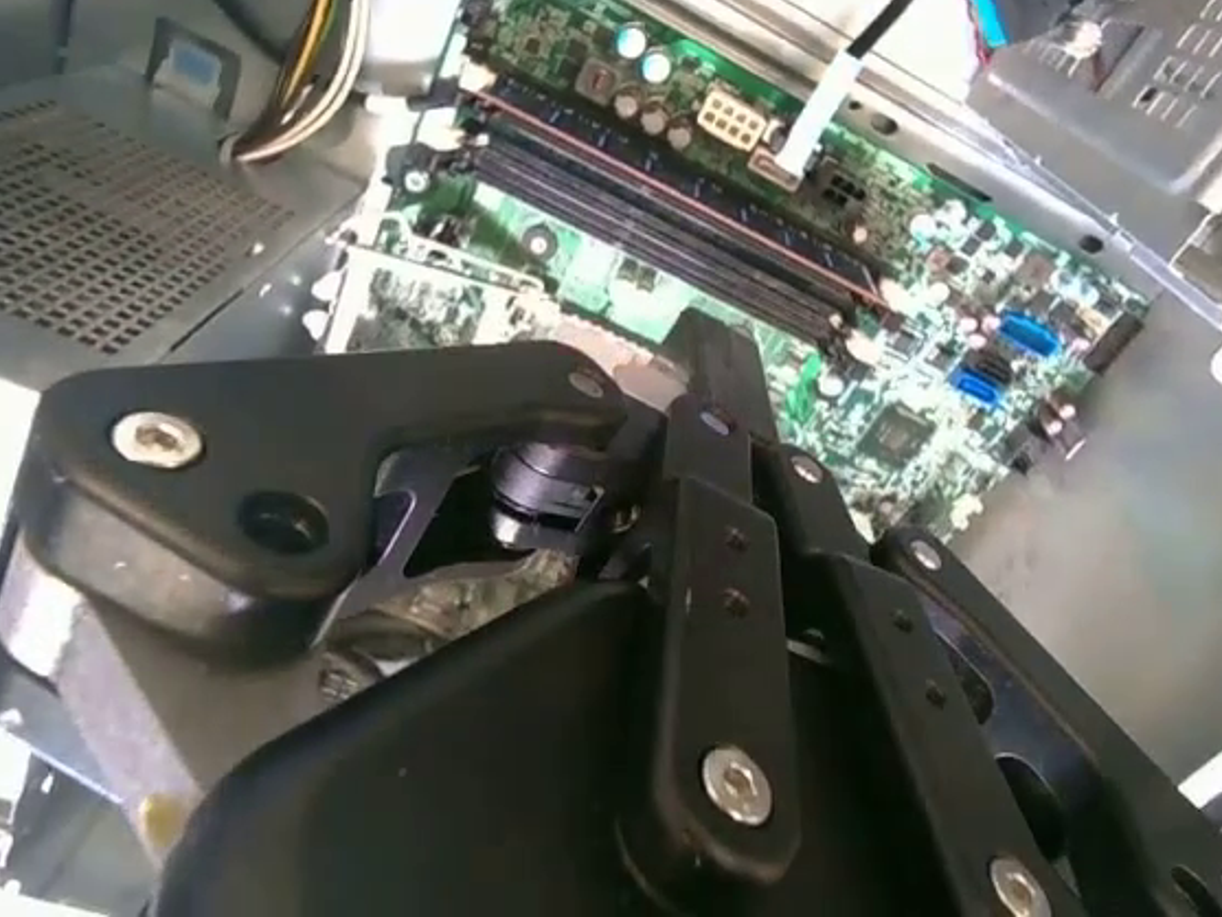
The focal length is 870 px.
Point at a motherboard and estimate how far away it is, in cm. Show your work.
Position in the image: (604, 194)
Edge pixels: (420, 135), (1078, 398)
Size in the image = √((1078 - 420)² + (398 - 135)²) = 709 px
Real size ≈ 24.0 cm
Depth = focal length · real size / size in the image = 870 · 24.0 / 709 = 29.4 cm
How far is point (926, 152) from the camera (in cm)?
28.0
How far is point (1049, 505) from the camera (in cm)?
30.5
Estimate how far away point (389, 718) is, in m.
0.063
